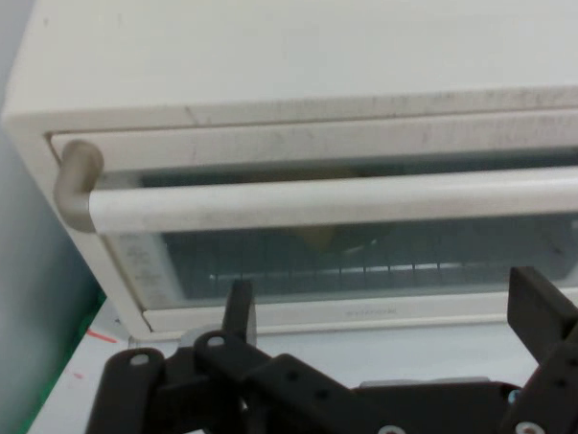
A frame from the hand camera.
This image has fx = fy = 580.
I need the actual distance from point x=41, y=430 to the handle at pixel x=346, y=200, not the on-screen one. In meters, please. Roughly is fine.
0.39
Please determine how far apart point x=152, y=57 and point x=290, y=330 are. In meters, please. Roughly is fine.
0.30
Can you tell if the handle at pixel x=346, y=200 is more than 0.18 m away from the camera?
Yes.
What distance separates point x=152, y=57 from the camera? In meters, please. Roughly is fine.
0.32
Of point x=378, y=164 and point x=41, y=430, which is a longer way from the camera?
point x=41, y=430
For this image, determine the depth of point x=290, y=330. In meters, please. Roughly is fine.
0.54
